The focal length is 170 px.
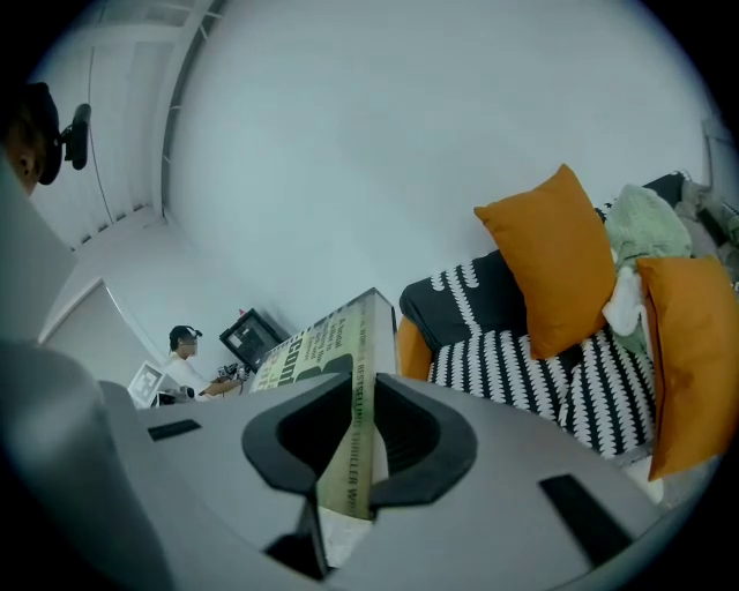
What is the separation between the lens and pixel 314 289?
1039 millimetres

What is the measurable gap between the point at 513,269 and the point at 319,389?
585mm

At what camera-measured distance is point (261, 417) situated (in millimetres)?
52

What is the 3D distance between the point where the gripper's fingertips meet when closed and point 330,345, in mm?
45

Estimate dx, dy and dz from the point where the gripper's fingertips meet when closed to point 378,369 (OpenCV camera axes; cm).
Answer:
(1.3, 0.1, 0.7)

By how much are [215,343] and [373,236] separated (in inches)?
75.05

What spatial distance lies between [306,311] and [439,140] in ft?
3.93

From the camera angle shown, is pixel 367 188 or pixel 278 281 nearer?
pixel 367 188

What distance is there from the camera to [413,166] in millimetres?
516

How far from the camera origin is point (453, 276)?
0.66m

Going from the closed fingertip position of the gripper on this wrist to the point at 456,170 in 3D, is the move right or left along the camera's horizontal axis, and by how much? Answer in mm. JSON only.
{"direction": "right", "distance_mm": 295}

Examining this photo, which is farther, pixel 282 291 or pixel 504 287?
pixel 282 291

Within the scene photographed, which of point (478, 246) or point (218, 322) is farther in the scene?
point (218, 322)

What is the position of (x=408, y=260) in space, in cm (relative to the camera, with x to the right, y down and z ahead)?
(16.6, -13.7, 73.0)

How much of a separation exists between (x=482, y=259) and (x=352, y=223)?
1.799ft

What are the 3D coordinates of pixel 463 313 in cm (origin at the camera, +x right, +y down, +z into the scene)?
(39.1, 8.9, 66.9)

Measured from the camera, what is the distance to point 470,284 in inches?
24.63

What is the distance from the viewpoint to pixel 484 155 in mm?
406

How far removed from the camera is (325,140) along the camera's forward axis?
55.2cm

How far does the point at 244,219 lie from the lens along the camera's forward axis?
92.9cm

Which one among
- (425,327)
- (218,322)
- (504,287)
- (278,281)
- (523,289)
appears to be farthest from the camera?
(218,322)

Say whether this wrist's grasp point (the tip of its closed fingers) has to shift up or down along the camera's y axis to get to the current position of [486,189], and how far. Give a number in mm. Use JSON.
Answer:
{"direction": "up", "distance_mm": 395}

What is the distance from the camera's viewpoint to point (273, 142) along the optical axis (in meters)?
0.61

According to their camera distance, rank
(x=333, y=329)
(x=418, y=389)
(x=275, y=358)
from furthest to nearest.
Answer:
1. (x=275, y=358)
2. (x=333, y=329)
3. (x=418, y=389)

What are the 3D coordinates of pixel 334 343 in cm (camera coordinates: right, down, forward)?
(-3.0, 4.3, 14.2)

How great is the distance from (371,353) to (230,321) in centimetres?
205.7

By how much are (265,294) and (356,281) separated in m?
0.88
